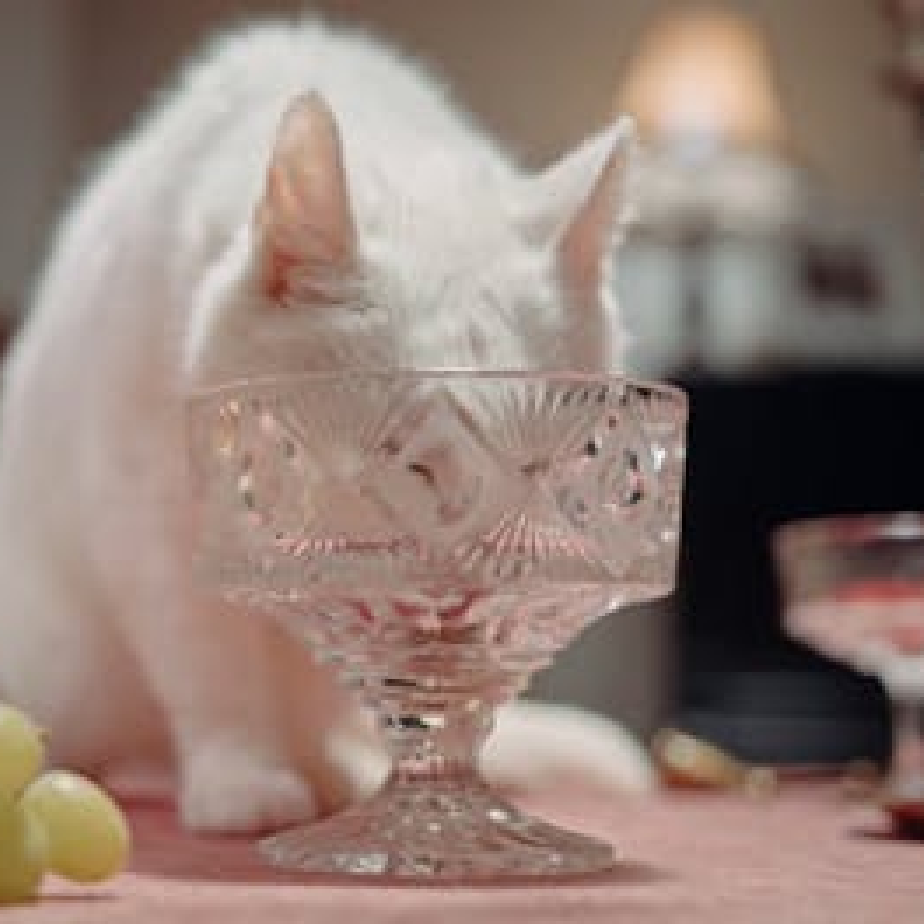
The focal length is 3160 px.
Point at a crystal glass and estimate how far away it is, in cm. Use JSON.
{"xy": [439, 572], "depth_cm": 65.9}
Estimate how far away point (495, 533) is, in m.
0.656
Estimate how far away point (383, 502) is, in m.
0.658
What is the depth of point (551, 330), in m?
0.770
